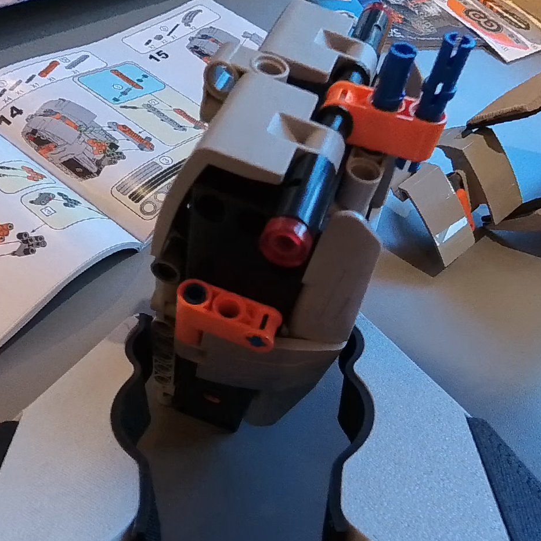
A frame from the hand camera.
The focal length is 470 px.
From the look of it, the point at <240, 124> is 85 mm from the camera.
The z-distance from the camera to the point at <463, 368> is 200 mm.
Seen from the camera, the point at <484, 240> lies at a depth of 256 mm.
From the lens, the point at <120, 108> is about 252 mm away.
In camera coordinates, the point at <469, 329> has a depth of 215 mm.
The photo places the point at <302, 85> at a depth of 104 mm.
